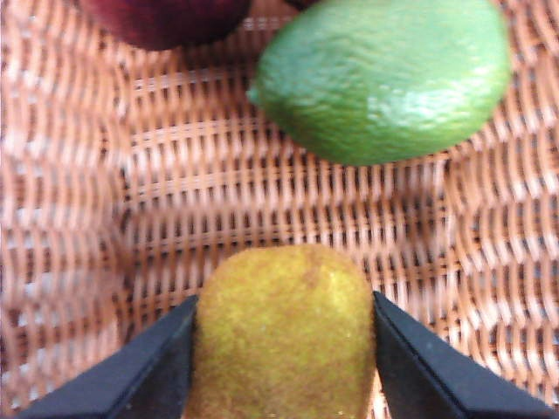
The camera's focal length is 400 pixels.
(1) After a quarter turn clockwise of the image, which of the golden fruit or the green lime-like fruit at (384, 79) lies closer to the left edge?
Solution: the golden fruit
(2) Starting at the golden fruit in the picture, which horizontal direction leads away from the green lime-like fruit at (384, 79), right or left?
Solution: left
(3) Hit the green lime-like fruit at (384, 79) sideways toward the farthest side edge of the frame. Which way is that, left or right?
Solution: left
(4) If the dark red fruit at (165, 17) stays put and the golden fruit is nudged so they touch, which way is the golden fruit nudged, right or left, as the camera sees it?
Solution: left
